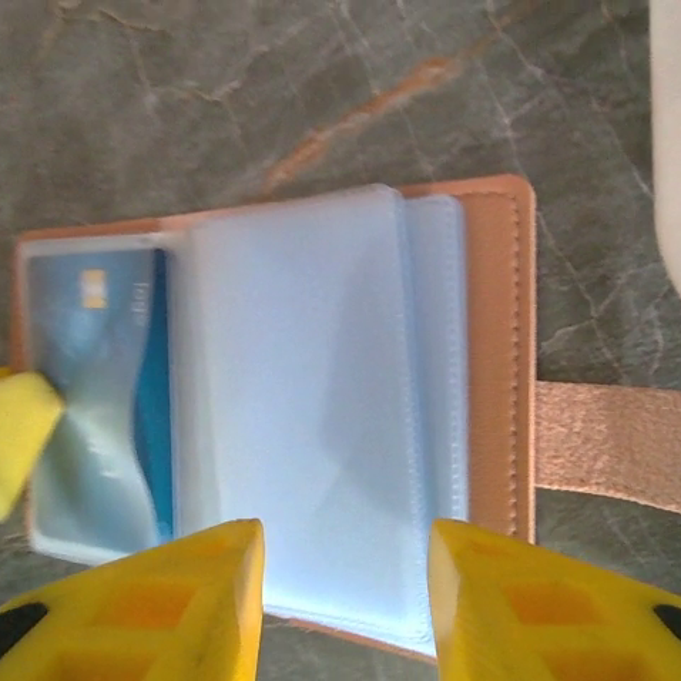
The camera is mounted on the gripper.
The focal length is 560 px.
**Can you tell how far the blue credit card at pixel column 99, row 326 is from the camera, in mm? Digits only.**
155

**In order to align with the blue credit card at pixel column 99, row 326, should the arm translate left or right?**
left

